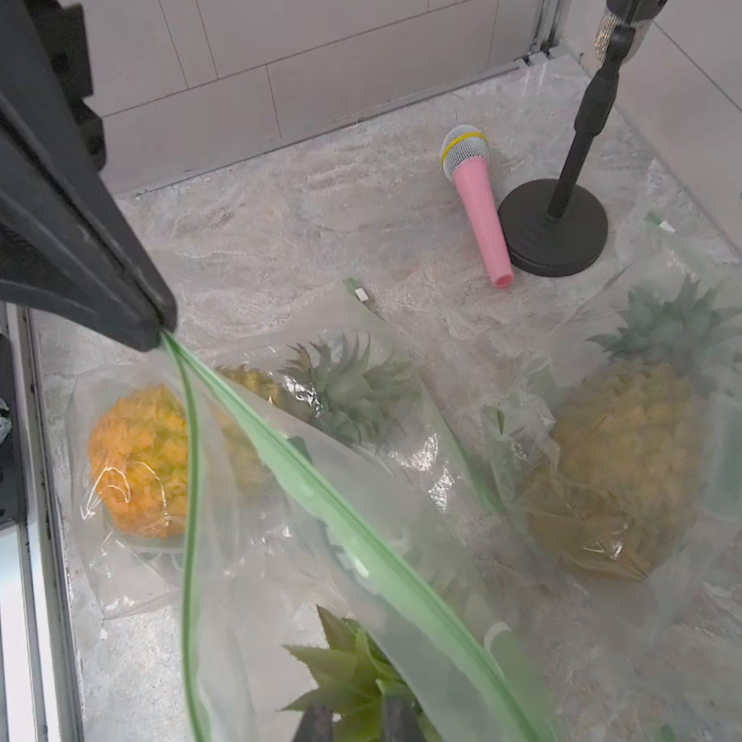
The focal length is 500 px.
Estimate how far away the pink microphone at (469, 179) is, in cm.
51.6
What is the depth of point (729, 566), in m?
0.404
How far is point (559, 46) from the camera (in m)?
0.669
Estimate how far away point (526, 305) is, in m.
0.513
